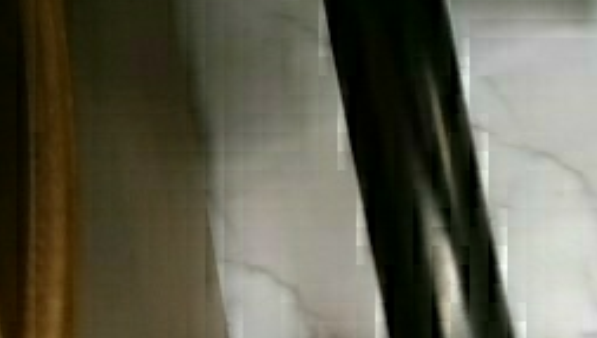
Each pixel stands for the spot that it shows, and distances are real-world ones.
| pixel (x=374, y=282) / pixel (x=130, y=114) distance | 8.3 centimetres |
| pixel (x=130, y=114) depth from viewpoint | 20.7 centimetres |
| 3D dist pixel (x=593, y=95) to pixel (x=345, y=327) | 9.5 centimetres |
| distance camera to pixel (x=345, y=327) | 20.7 centimetres |
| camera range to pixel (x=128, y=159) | 20.7 centimetres |
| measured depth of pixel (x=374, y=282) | 20.6 centimetres |
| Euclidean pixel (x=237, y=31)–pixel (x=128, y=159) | 4.7 centimetres |
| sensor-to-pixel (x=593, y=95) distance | 20.1 centimetres |
